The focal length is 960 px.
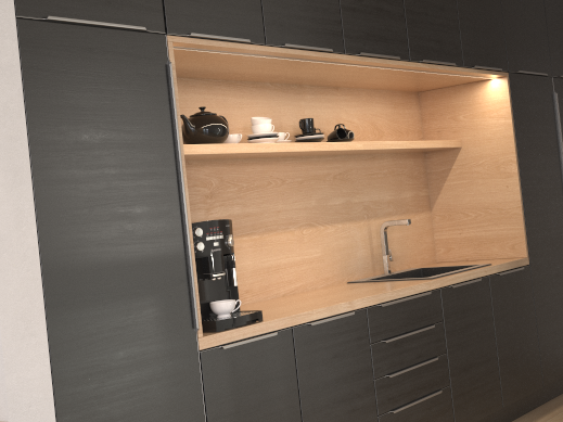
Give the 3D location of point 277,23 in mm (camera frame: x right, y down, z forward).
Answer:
(-16, -742, 3795)

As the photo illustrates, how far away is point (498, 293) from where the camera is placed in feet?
16.5

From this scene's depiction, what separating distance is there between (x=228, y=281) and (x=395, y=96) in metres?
2.23

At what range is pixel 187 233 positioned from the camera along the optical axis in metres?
3.33

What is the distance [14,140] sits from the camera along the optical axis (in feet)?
9.29

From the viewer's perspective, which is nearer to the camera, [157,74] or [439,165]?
[157,74]

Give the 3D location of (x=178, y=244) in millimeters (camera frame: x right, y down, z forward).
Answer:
(-347, 113, 3296)

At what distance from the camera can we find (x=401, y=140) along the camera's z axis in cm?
552

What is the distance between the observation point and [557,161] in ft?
18.8

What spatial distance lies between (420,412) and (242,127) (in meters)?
1.54

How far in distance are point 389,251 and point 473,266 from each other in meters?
0.46

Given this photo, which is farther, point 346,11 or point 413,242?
point 413,242

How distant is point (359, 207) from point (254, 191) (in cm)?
84

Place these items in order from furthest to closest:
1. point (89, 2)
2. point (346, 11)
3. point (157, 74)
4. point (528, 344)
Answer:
1. point (528, 344)
2. point (346, 11)
3. point (157, 74)
4. point (89, 2)

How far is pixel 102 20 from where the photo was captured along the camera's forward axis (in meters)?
3.12

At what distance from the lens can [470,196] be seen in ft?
18.1

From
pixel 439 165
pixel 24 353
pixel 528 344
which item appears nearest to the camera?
pixel 24 353

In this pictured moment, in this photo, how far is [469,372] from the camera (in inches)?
186

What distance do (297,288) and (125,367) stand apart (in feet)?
5.62

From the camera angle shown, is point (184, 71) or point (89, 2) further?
point (184, 71)

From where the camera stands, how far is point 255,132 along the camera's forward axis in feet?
14.1

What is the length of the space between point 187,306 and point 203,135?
934 millimetres

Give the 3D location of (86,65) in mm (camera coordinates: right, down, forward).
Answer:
(-610, -456, 3057)
